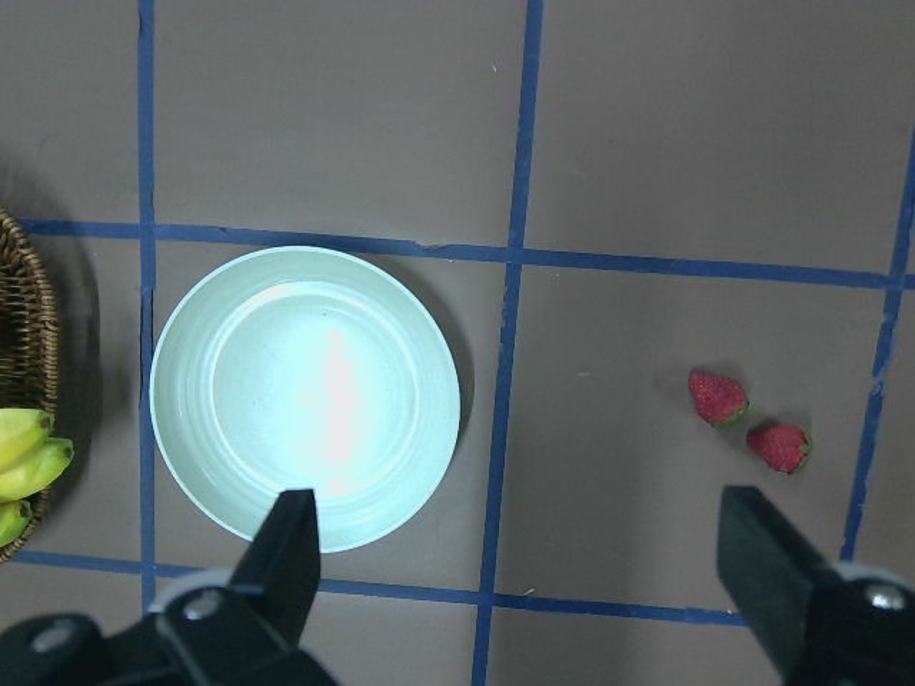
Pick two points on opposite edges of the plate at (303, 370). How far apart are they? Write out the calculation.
True span ≈ 19.4 cm
Edges: (152, 373), (457, 420)
Apparent span = √((457 − 152)² + (420 − 373)²) = 309 px
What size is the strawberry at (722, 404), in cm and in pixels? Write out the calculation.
True span ≈ 3.2 cm
Edges: (712, 374), (729, 424)
Apparent span = √((729 − 712)² + (424 − 374)²) = 53 px
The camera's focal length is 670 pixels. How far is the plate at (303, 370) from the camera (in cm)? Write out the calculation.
Depth = focal length × true span / apparent span = 670 × 19.4 / 309 = 42.1 cm
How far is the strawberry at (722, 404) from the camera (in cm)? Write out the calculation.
Depth = focal length × true span / apparent span = 670 × 3.2 / 53 = 40.5 cm
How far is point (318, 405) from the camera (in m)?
0.438
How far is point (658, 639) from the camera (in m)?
0.462
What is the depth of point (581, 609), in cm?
46.1
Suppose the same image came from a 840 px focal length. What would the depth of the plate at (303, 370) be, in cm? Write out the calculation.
Depth = focal length × true span / apparent span = 840 × 19.4 / 309 = 52.7 cm
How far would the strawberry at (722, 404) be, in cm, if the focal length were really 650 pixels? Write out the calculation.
Depth = focal length × true span / apparent span = 650 × 3.2 / 53 = 39.2 cm
